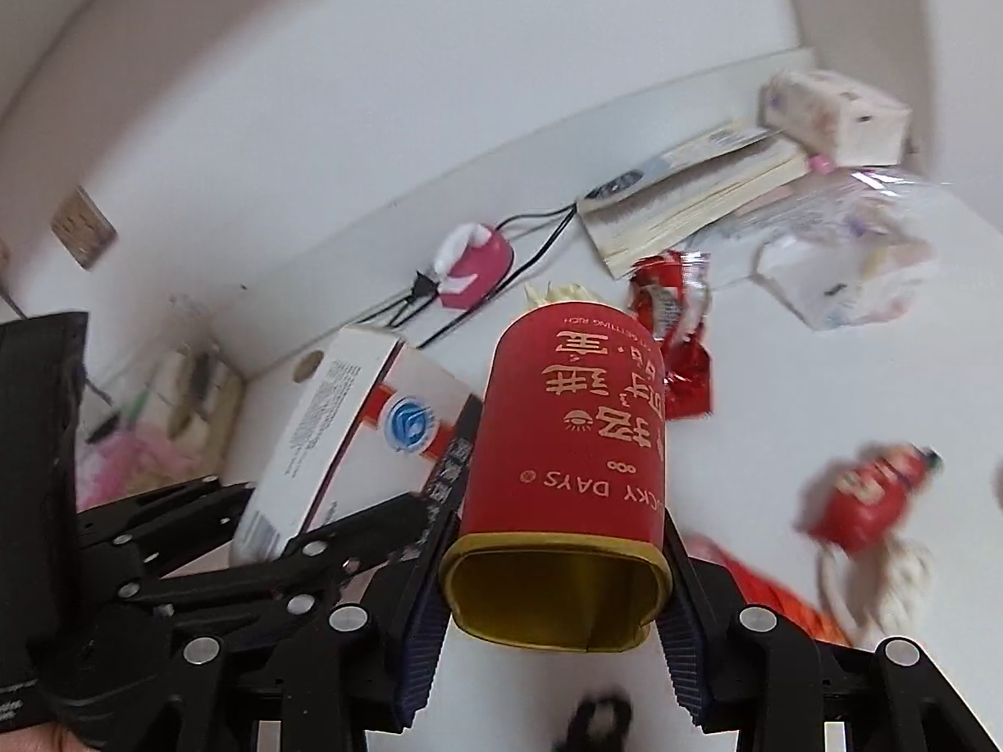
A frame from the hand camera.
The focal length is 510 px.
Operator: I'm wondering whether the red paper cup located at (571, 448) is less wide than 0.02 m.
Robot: no
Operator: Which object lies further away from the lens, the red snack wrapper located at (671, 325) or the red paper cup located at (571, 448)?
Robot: the red snack wrapper
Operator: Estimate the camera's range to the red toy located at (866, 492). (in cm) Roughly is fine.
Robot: 20 cm
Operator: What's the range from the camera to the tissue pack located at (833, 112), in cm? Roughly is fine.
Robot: 33 cm
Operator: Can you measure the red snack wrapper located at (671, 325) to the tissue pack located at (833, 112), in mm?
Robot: 257 mm
